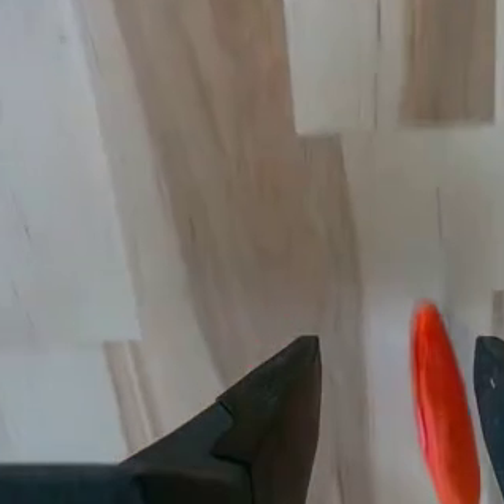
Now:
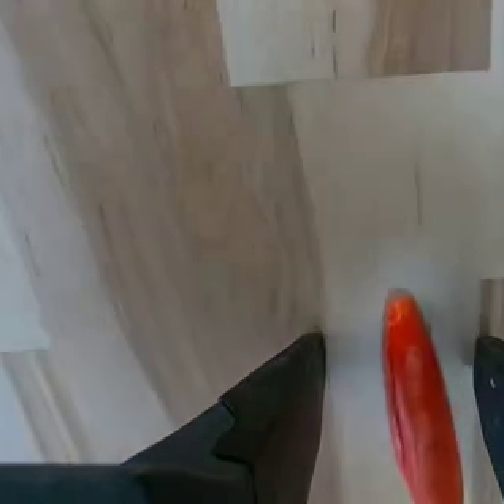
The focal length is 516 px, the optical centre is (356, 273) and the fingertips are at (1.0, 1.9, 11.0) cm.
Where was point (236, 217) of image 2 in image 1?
[296, 235]
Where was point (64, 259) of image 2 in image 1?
[160, 265]
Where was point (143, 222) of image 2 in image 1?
[223, 237]
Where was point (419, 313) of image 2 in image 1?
[440, 319]
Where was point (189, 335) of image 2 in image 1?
[251, 332]
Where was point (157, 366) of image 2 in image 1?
[224, 359]
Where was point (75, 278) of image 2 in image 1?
[167, 281]
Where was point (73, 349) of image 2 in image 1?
[159, 341]
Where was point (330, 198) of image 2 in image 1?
[370, 221]
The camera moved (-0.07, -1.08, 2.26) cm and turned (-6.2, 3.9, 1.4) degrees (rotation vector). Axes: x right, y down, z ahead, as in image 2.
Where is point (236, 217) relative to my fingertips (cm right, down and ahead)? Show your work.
Same point in image 1: (296, 235)
Lens distortion: small
Without the rotation = (296, 235) rotated by (6.2, -3.9, -1.4) degrees = (257, 179)
Disparity in y = 179 - 217 = -38 px
Pixels from centre = 179 - 273 = -94 px
Depth = (focal length * move down - pixels from centre * move ahead) / disparity = (516 * (-1.08) - (-94) * 2.26) / (-38) = (-557.28 - (-212.44)) / (-38) = -344.84 / (-38) = 9.1 cm
Right of the camera = (x - centre x) * depth / focal length = (236 - 356) * 9.1 / 516 = -2.1 cm
Down from the camera = (y - centre y) * depth / focal length = (217 - 273) * 9.1 / 516 = -1.0 cm
From the fingertips = (right, down, depth) - fingertips = (-2.1, -1.0, 9.1) - (1.0, 1.9, 11.0) = (-3.1, -2.9, -1.9) cm
Between the fingers? no
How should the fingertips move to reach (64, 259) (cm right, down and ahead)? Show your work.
Same point in image 1: (160, 265)
Lens distortion: small
Without the rotation = (160, 265) rotated by (6.2, -3.9, -1.4) degrees = (116, 213)
Disparity in x = 116 - 64 = 52 px
Pixels from centre = 116 - 356 = -240 px
Depth = (focal length * move right - pixels from centre * move ahead) / disparity = (516 * (-0.07) - (-240) * 2.26) / 52 = (-36.12 - (-542.4)) / 52 = 506.28 / 52 = 9.7 cm
Right of the camera = (x - centre x) * depth / focal length = (64 - 356) * 9.7 / 516 = -5.5 cm
Down from the camera = (y - centre y) * depth / focal length = (259 - 273) * 9.7 / 516 = -0.3 cm
From the fingertips = (right, down, depth) - fingertips = (-5.5, -0.3, 9.7) - (1.0, 1.9, 11.0) = (-6.5, -2.2, -1.3) cm
Between the fingers? no
